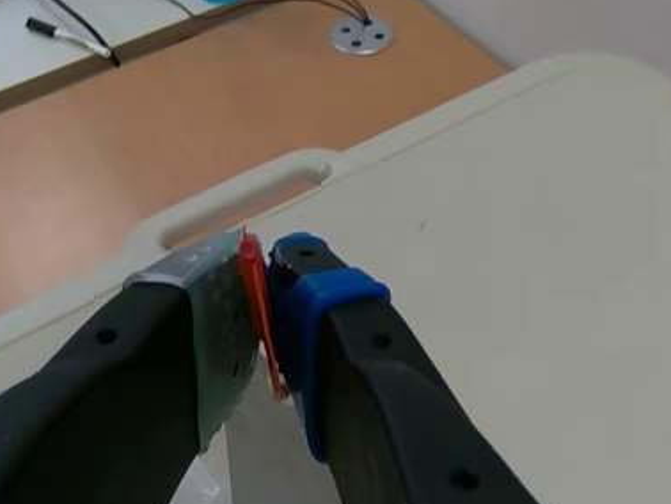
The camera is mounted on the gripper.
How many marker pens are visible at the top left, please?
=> One marker pen
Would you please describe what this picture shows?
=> A dark two-fingered gripper with blue and greenish-grey tips is above a large off-white board with a handle slot, resting on a wooden surface with cables and a pen in the background.
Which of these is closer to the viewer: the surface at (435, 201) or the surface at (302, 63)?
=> The surface at (435, 201)
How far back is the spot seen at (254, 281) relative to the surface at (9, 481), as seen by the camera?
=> 55 mm
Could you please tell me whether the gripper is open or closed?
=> The gripper looks nearly closed, with its fingertips brought together around a thin red object.
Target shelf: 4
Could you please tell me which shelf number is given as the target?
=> Shelf 4
